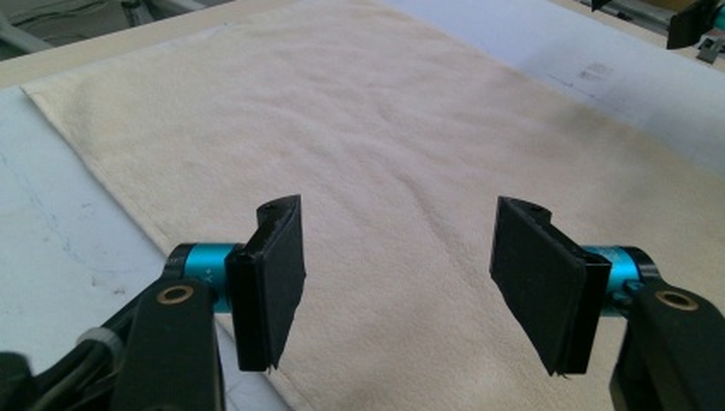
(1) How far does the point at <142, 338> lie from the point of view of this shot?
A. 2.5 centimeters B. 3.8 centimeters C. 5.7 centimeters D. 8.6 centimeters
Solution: C
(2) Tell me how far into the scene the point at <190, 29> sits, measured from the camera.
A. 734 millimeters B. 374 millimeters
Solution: B
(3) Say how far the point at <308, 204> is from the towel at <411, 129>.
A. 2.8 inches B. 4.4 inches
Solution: B
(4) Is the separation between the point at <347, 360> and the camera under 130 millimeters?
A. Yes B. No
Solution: B
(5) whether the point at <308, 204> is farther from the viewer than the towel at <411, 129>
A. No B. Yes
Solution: A
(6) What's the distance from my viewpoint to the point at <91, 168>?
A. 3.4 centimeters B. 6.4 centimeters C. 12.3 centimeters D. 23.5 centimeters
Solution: D
